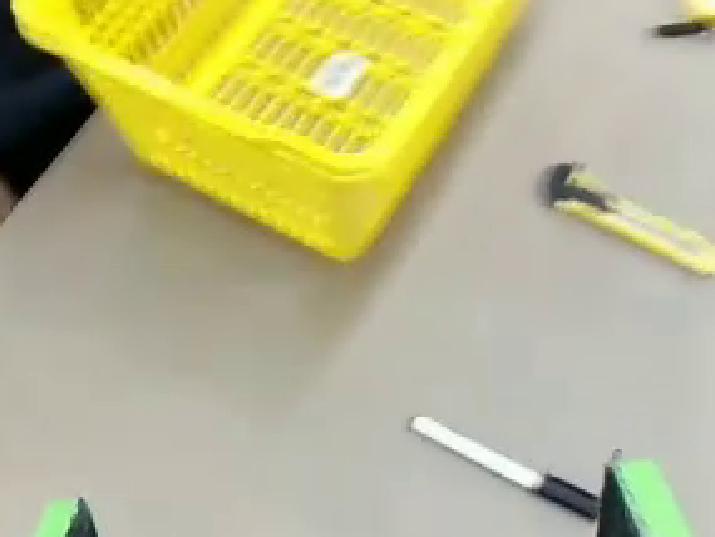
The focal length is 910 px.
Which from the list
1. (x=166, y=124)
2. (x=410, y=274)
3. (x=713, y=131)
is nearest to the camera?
(x=166, y=124)

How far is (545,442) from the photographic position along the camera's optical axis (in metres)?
0.581

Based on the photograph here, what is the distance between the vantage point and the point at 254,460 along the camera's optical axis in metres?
0.577

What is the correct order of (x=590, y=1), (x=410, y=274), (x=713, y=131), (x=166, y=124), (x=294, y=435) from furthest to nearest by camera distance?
(x=590, y=1) → (x=713, y=131) → (x=410, y=274) → (x=294, y=435) → (x=166, y=124)

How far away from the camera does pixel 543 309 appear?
620mm

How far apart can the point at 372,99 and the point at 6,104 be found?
34.1 centimetres

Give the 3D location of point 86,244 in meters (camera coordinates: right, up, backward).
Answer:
(-0.197, 0.017, -0.644)

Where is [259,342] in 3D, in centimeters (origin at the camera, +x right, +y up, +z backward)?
(-6.6, -5.0, -61.1)

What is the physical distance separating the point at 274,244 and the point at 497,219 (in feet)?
0.529

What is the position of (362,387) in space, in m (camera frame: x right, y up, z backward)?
(0.004, -0.079, -0.597)

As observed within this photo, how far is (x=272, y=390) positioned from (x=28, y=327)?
7.14 inches

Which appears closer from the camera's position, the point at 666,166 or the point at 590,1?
the point at 666,166

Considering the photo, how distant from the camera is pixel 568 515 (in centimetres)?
55.9

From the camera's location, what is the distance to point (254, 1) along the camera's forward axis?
0.719 metres

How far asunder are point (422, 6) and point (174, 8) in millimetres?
213

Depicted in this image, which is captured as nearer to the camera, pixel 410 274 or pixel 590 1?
pixel 410 274

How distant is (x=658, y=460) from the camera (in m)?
0.575

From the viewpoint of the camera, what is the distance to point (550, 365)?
60.3cm

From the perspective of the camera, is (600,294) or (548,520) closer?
(548,520)

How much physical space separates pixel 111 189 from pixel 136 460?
20.9 centimetres

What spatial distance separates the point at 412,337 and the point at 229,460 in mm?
147

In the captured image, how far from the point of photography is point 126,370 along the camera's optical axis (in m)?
0.603

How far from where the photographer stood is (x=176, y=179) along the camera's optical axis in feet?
2.186
